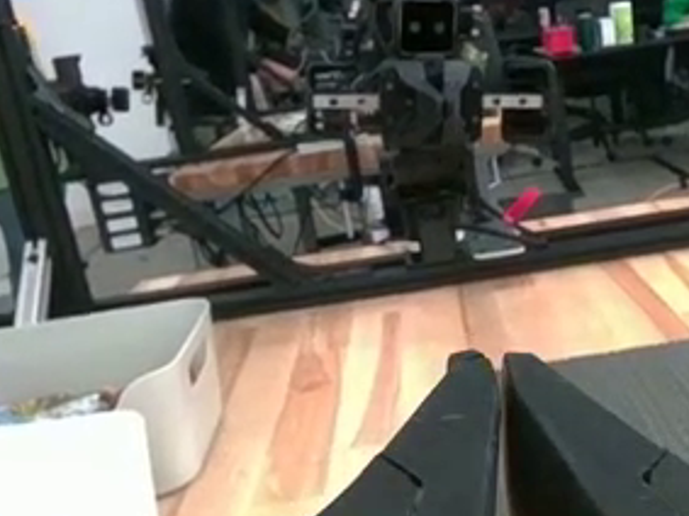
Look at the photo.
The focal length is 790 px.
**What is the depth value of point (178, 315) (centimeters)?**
58.8 cm

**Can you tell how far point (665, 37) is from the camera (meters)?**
3.967 m

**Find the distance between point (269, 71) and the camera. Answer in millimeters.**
2907 mm

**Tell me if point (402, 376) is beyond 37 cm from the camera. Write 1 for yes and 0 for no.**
1

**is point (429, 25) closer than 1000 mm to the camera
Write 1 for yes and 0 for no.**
1

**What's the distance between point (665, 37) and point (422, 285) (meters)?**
3.768 m

